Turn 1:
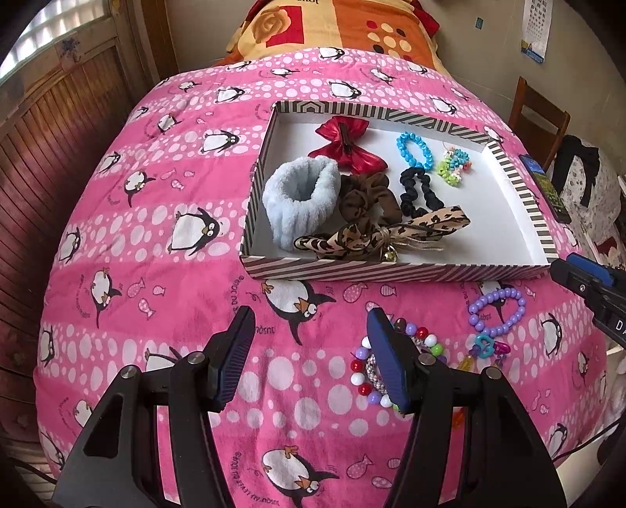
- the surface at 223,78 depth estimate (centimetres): 35.7
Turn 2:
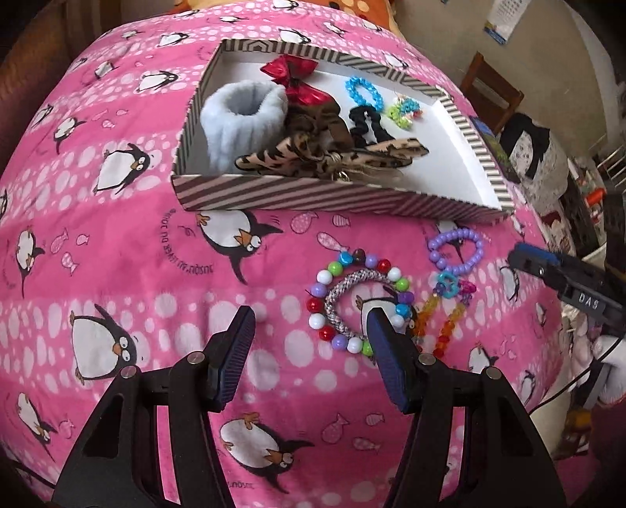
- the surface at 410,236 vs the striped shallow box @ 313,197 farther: surface at 410,236
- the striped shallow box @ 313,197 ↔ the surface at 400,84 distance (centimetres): 28.0
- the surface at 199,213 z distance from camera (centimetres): 14.1
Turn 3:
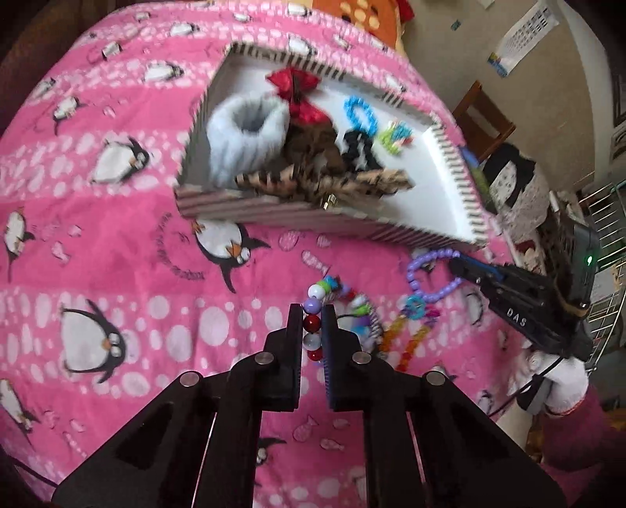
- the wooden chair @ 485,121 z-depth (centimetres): 77.3
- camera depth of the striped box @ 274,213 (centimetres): 15.1
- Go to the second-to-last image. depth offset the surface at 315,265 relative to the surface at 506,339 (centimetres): -2.7
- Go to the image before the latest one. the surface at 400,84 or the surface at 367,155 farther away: surface at 400,84
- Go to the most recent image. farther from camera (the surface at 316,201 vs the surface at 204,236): surface at 316,201
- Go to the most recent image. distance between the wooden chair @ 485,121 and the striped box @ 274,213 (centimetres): 121.3
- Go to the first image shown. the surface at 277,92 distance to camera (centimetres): 32.7
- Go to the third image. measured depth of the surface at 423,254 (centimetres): 23.2
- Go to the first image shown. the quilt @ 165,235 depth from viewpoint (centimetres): 20.2
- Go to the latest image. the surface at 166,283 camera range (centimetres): 12.9
